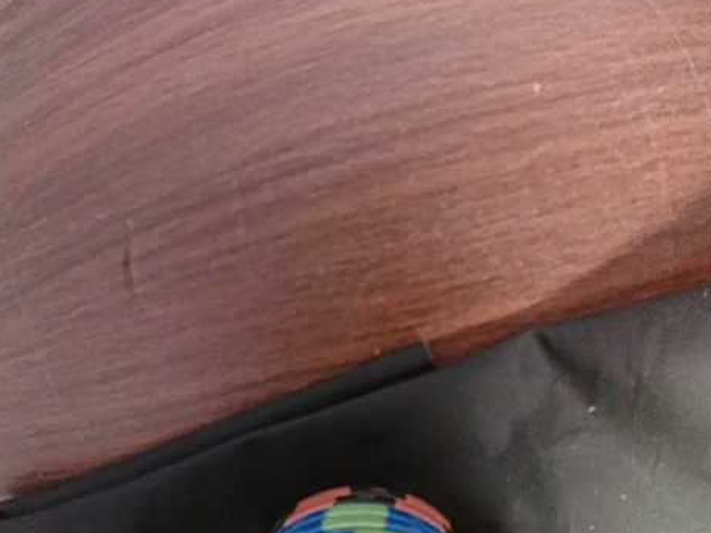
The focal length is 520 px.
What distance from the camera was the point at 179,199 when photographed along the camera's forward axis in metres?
0.095

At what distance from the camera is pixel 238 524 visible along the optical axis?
0.297ft

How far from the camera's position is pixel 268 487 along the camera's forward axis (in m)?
0.091

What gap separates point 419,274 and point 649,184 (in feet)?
0.155

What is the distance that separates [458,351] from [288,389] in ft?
0.104

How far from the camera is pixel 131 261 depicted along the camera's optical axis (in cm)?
9.6

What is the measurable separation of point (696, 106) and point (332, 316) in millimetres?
82

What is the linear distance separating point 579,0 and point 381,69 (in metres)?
0.042

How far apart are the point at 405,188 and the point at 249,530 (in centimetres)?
7.1

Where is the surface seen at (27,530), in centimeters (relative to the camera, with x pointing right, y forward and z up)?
(-7.3, 8.9, -5.7)

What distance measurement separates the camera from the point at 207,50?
0.093 meters

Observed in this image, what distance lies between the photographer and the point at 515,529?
88 millimetres

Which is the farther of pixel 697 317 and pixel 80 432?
pixel 80 432

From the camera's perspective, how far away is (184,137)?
9.4 centimetres

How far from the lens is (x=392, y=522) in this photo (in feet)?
0.250

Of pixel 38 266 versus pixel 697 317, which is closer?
pixel 697 317

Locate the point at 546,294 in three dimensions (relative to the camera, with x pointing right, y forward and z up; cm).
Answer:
(3.4, 8.9, -0.4)

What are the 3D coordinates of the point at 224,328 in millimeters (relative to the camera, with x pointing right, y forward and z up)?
(-24, 95, -11)

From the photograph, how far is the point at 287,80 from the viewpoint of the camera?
3.63 inches

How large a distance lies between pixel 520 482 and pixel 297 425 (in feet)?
0.140
